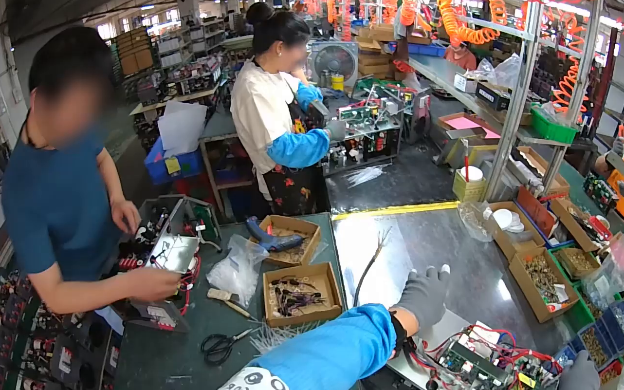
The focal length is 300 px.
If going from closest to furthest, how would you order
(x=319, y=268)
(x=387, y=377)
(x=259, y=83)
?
(x=387, y=377)
(x=319, y=268)
(x=259, y=83)

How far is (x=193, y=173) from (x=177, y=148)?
0.41 meters

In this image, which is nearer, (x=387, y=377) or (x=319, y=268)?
(x=387, y=377)

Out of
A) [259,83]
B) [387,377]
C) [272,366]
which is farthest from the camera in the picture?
[259,83]

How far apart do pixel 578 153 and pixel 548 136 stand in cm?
159.3

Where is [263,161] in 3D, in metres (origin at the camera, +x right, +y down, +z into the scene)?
(-0.198, -0.137, 1.210)

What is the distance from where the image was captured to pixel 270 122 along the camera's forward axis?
1.00 m

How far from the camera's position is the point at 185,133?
2156mm

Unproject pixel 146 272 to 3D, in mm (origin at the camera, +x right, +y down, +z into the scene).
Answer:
(-368, 158, 568)

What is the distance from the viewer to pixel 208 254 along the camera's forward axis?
3.201 feet

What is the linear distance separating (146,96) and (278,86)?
7.140ft

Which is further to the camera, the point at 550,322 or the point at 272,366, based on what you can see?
the point at 550,322

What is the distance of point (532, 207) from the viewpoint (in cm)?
93.3

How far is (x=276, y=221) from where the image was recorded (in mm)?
1108

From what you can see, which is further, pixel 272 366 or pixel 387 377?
pixel 387 377

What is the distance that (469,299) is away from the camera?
806 mm

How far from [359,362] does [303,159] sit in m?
0.87

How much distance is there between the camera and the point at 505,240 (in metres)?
0.93

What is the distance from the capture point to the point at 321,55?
218.6 cm

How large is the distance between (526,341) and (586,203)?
1.01 m

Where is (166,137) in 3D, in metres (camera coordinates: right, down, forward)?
(-1.131, -0.473, 2.103)

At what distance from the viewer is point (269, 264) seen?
96.9 cm

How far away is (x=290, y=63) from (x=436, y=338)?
107.5 cm
